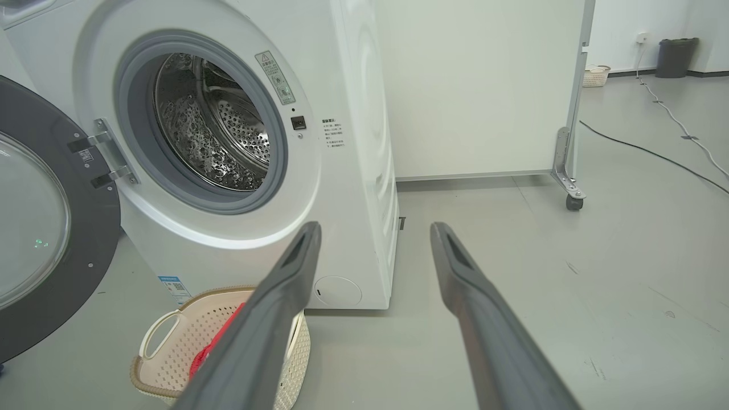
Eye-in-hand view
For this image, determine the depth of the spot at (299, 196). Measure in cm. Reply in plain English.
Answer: The camera is separated from the spot at (299, 196) by 56.0 centimeters.
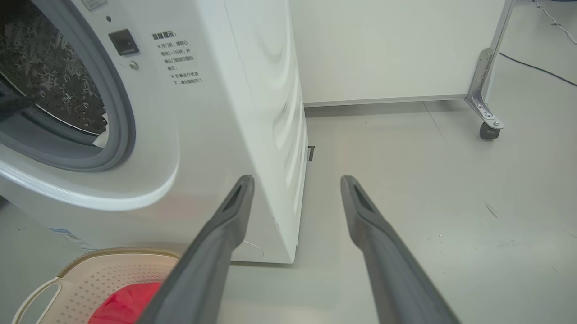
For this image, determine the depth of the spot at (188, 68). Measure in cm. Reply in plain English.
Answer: The camera is separated from the spot at (188, 68) by 20.7 centimeters.
